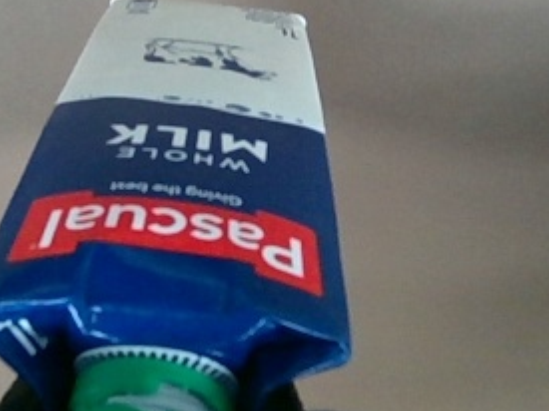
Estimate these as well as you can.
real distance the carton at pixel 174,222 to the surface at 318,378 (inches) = 16.4
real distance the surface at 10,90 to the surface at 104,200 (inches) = 12.7
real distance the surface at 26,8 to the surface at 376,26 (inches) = 7.8
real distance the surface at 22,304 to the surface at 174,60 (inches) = 3.8
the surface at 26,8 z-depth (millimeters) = 419
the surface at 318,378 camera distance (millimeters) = 544
